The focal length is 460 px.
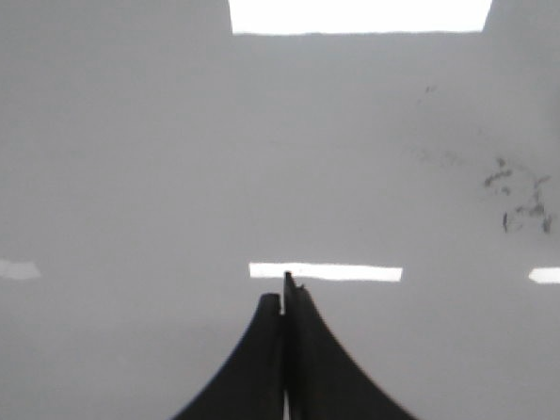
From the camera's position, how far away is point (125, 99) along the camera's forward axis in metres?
0.384

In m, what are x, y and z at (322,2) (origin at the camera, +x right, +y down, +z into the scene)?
(0.036, -0.176, 0.391)

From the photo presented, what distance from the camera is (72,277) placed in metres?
0.361

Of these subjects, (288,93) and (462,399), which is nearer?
(462,399)

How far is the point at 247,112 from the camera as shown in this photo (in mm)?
380

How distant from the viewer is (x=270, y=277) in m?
0.359

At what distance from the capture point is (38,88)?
15.25 inches

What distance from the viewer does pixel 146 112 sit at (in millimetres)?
382

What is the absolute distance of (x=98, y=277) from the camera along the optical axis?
1.183 ft

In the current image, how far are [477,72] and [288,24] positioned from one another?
0.161 m

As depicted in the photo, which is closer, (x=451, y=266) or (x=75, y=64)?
(x=451, y=266)

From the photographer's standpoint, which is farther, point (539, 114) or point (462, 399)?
point (539, 114)

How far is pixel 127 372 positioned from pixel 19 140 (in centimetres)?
20.6

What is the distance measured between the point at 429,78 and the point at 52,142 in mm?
314

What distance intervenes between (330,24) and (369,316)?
241 millimetres

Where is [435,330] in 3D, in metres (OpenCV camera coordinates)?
(0.116, 0.089, 0.350)

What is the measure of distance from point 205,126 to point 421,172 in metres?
0.178

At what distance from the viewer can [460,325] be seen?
1.147ft

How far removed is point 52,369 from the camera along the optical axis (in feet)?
1.147

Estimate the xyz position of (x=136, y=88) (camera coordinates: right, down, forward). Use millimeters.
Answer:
(-120, -101, 385)

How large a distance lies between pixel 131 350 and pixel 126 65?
0.230m
